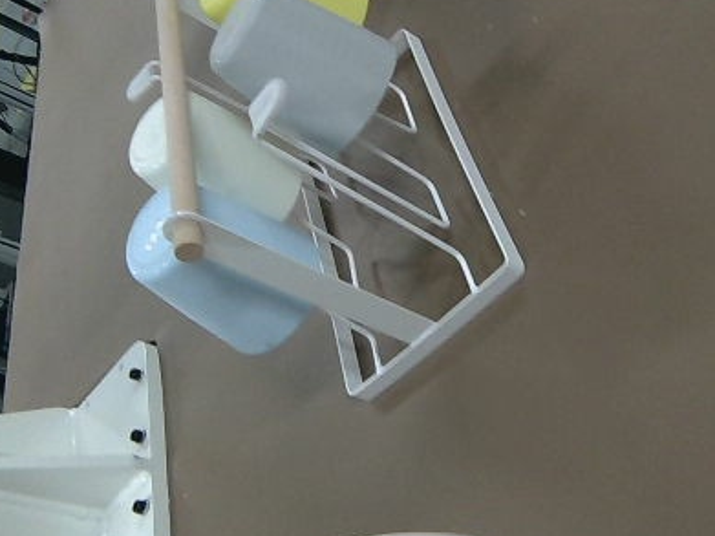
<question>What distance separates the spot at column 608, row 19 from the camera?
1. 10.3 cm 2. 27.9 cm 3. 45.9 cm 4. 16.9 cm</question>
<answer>3.</answer>
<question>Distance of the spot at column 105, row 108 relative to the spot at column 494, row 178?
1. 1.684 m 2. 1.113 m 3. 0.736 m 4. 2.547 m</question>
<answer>3.</answer>
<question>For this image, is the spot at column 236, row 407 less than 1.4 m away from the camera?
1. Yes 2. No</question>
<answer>1.</answer>
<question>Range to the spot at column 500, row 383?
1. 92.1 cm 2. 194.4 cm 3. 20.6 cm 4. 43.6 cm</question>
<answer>4.</answer>
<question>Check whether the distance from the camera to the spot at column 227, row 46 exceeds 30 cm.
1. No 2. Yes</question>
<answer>2.</answer>
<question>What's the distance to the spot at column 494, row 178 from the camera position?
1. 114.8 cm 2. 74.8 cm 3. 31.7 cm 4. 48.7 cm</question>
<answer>4.</answer>
